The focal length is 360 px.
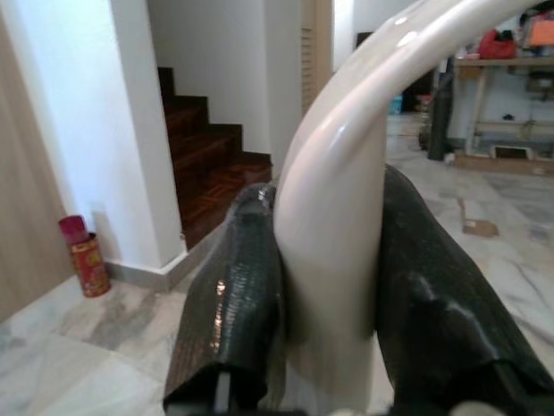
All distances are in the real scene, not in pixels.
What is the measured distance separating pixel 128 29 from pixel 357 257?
111.2cm

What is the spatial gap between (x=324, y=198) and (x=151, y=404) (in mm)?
1013

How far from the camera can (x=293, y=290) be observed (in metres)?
0.067

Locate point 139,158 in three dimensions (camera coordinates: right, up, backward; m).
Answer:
(-0.408, 0.147, -1.076)

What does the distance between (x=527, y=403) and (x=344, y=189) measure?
0.052m

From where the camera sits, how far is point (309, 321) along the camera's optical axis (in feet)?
0.226

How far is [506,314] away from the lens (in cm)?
7.4

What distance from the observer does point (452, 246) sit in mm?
62

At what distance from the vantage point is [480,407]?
70mm

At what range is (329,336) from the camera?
71 mm

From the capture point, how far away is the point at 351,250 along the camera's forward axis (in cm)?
6.2

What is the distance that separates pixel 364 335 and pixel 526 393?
0.031 metres

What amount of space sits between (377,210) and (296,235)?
0.048ft

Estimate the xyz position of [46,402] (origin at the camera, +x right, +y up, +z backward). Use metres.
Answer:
(-0.571, -0.481, -0.911)

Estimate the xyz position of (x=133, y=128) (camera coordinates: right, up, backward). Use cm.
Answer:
(-41.3, 23.0, -103.8)

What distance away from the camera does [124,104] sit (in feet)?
3.340

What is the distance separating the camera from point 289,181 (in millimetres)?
61
